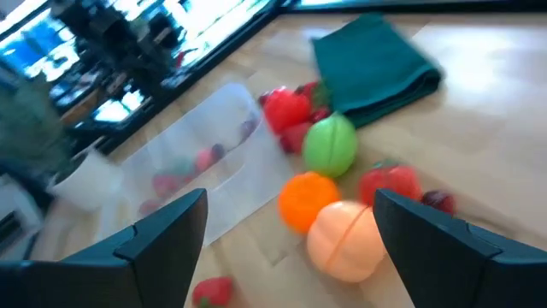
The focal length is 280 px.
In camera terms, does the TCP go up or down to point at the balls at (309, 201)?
down

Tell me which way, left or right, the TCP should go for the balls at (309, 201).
right

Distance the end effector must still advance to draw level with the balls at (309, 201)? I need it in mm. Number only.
101

